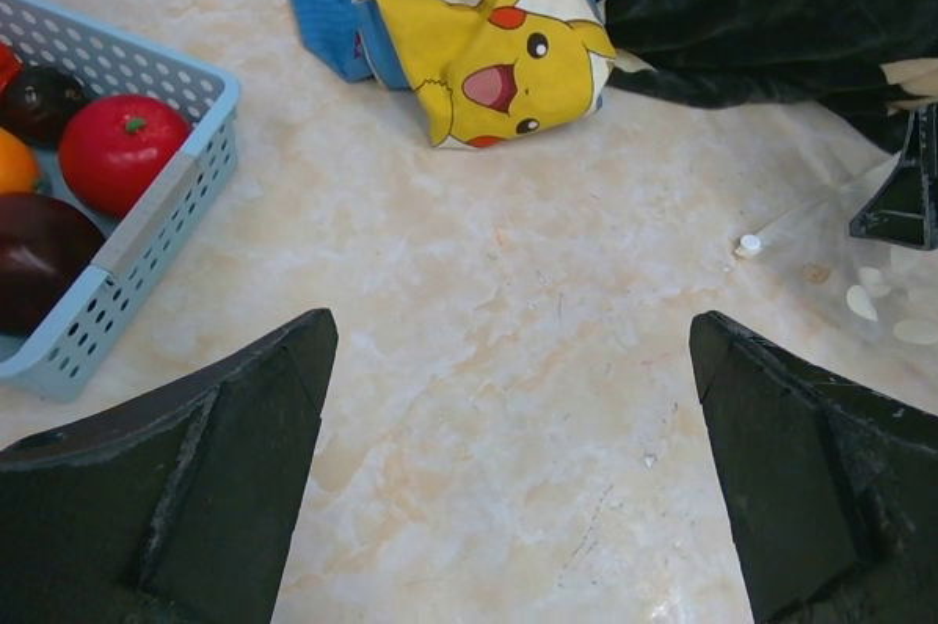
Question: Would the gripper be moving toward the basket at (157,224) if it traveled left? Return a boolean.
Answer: True

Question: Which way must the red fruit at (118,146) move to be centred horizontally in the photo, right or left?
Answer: Right

